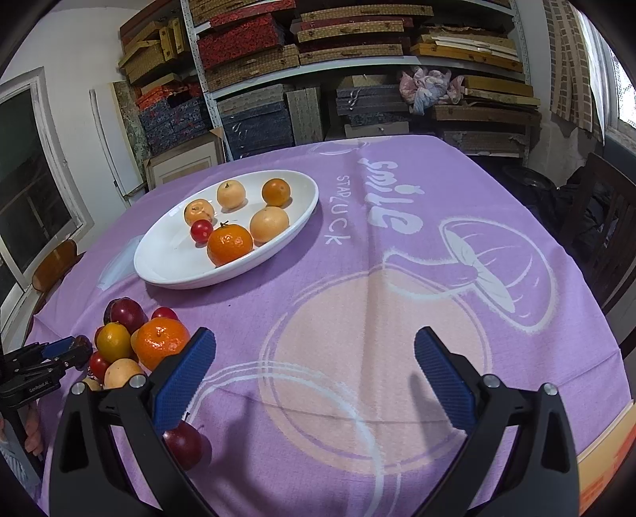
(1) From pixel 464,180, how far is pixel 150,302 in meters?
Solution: Estimated: 0.472 m.
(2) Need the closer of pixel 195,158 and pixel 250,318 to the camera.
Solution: Pixel 250,318 is nearer.
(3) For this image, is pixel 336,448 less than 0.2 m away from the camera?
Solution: Yes.
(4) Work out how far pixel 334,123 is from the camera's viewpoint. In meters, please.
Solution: I'd estimate 1.281 m.
